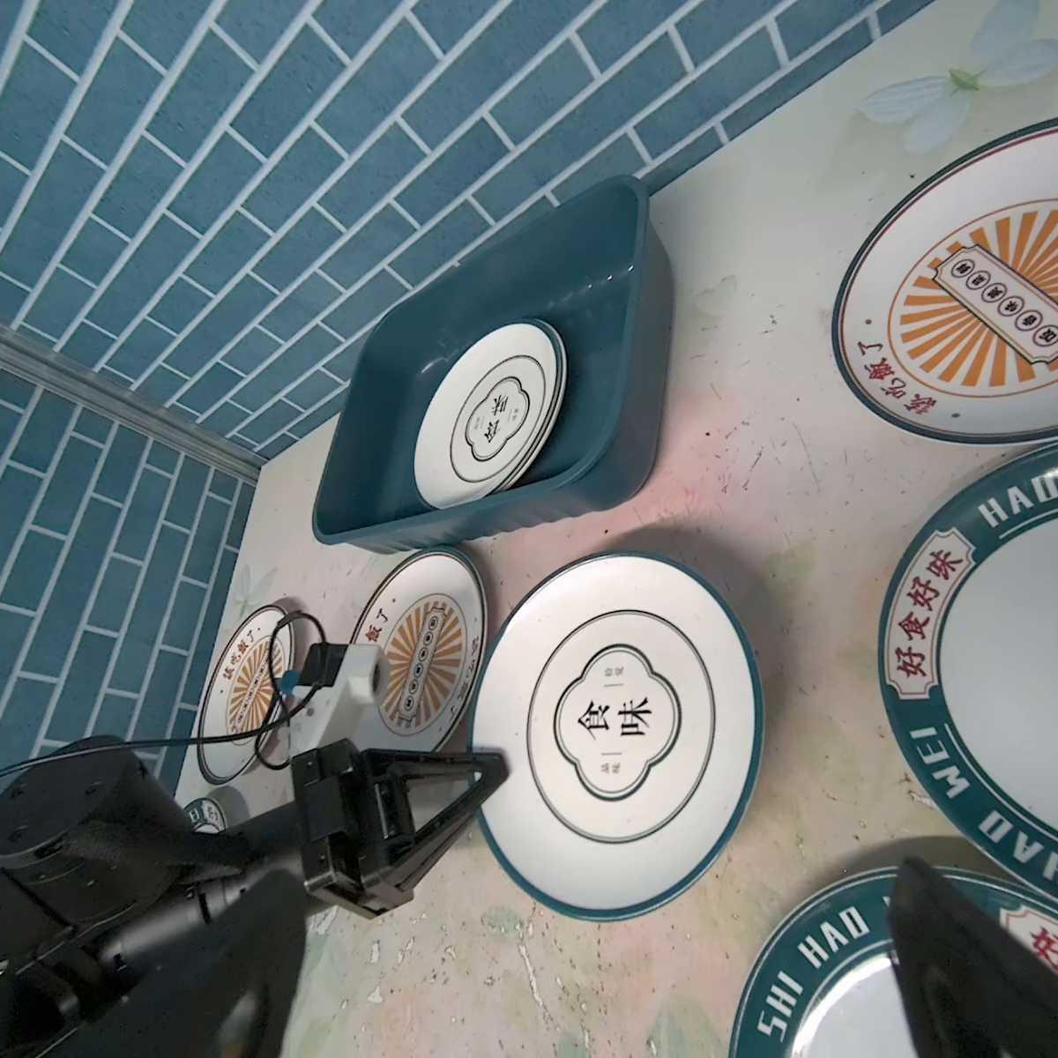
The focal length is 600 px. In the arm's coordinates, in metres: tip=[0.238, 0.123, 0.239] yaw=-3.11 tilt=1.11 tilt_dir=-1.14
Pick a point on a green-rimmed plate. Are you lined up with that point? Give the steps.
Green-rimmed plate: pixel (824, 962)
Going straight down, the gripper lands at: (907, 898)
Error right in the picture: about -0.035 m
Error up in the picture: about -0.022 m
Picture right, in the arm's axes = (cos(yaw), sin(yaw)) = (cos(-3.11), sin(-3.11)) = (-1.000, -0.032)
Picture up, in the arm's axes = (-sin(yaw), cos(yaw)) = (0.032, -1.000)
Move = error right * picture right + error up * picture up = -0.035 * (-1.000, -0.032) + (-0.022) * (0.032, -1.000) = (0.034, 0.023) m
Target = tip + move = (0.238, 0.123) + (0.034, 0.023) = (0.272, 0.146) m
Length of the move = sqrt(0.034^2 + 0.023^2) = 0.041 m
Lined up (within 0.02 m)? 0.041 >= 0.02, so no
